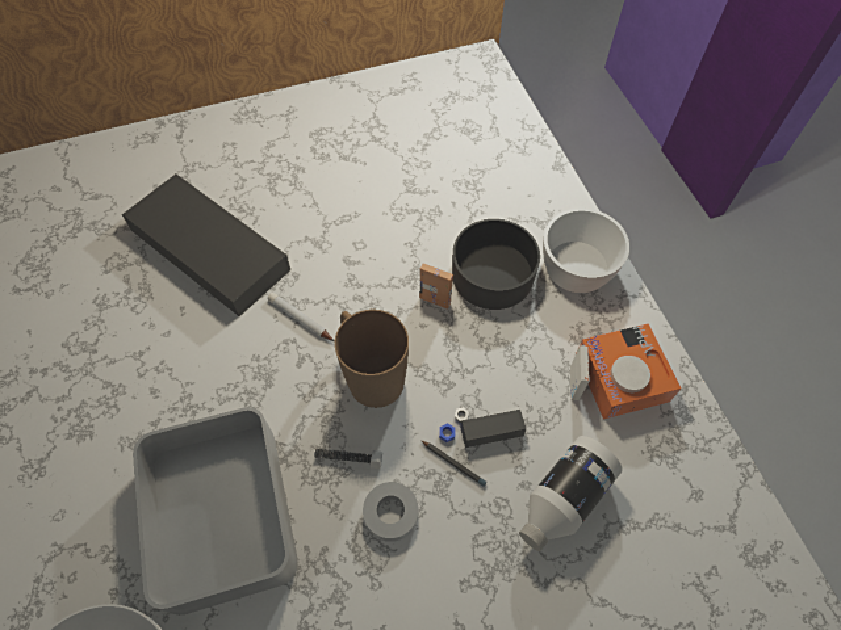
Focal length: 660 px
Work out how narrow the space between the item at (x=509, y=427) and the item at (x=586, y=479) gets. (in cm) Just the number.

5.2

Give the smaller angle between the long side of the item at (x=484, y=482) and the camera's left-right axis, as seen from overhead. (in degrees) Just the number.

35

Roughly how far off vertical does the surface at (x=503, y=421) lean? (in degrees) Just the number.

90

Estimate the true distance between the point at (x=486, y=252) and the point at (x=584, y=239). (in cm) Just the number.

14.3

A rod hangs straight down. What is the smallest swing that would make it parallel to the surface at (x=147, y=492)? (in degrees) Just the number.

0

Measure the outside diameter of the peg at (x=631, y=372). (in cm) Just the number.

4.6

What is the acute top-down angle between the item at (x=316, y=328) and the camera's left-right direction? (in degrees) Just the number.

37

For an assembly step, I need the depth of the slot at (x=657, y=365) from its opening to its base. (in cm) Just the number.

0.5

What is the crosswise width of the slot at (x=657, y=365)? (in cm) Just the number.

1.8

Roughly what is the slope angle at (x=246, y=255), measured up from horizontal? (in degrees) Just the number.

0

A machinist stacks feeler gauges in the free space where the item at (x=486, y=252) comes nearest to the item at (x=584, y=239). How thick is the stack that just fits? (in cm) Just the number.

0.6

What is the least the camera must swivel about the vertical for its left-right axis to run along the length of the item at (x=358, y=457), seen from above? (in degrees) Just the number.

6

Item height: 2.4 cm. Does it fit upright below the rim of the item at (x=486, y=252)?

yes

